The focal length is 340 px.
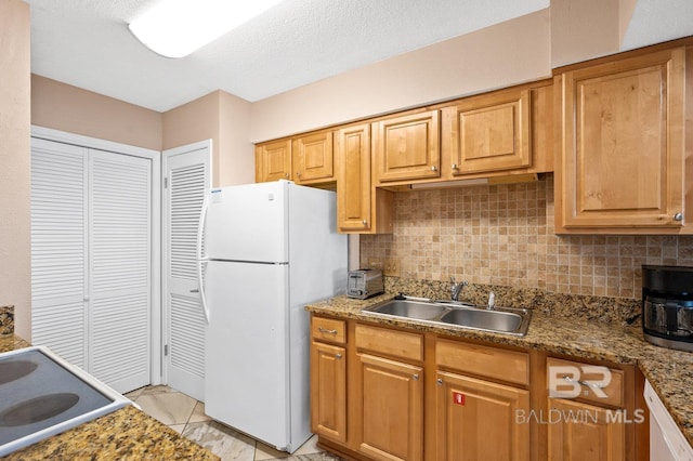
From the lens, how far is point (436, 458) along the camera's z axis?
1.70 m

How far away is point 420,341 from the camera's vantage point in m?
1.74

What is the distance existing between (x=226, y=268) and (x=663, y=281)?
2220 mm

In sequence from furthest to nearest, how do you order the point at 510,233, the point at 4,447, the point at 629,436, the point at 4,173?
1. the point at 510,233
2. the point at 4,173
3. the point at 629,436
4. the point at 4,447

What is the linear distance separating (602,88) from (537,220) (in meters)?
0.72

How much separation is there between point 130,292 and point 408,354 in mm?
2397

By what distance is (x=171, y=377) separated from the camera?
2957 millimetres

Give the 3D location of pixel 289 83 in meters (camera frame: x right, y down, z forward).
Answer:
(-0.42, -1.08, 2.52)

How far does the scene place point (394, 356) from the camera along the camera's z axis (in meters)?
1.82

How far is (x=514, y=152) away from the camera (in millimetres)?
1754

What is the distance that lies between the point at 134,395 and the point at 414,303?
2427mm

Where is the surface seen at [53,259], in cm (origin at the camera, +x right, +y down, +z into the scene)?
(-209, 20, 245)

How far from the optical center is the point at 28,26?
1621 mm

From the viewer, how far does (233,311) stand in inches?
87.7

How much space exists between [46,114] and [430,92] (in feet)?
8.57

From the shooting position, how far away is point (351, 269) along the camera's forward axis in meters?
2.64

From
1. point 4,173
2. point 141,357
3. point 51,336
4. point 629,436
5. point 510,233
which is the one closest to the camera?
point 629,436

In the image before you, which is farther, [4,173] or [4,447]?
[4,173]

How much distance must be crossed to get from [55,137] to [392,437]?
9.71ft

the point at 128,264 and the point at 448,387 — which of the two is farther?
the point at 128,264

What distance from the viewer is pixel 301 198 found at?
2184 mm

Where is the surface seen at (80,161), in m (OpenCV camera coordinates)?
(-2.00, -0.52, 2.58)

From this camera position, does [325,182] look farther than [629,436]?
Yes
